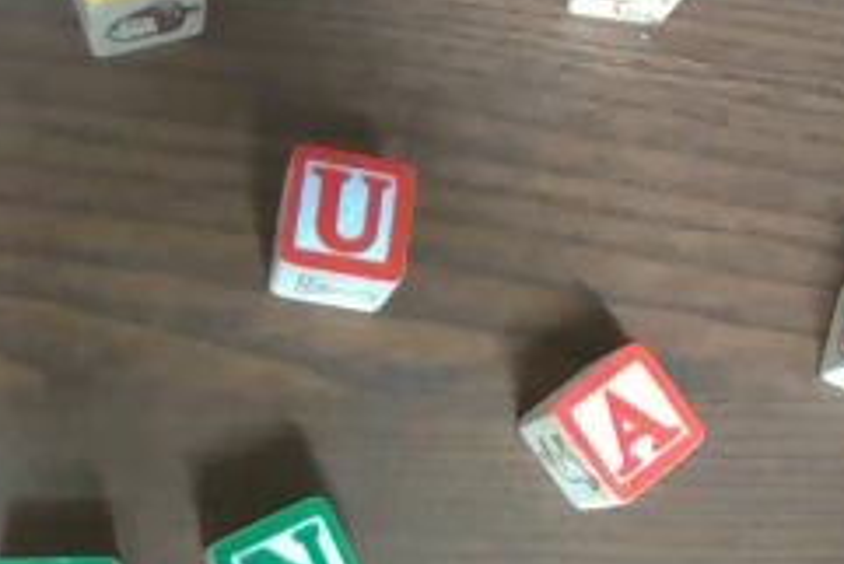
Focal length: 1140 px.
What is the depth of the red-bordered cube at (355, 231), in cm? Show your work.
True size ≈ 3.0 cm
Edges: (282, 218), (406, 241)
Size in the image = √((406 − 282)² + (241 − 218)²) = 126 px
Distance = focal length × true size / size in the image = 1140 × 3.0 / 126 = 27.1 cm
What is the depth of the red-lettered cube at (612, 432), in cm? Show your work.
True size ≈ 3.7 cm
Edges: (555, 475), (673, 387)
Size in the image = √((673 − 555)² + (475 − 387)²) = 147 px
Distance = focal length × true size / size in the image = 1140 × 3.7 / 147 = 28.7 cm
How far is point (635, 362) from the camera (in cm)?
28.2
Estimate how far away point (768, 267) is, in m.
0.33
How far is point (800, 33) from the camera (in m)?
0.34
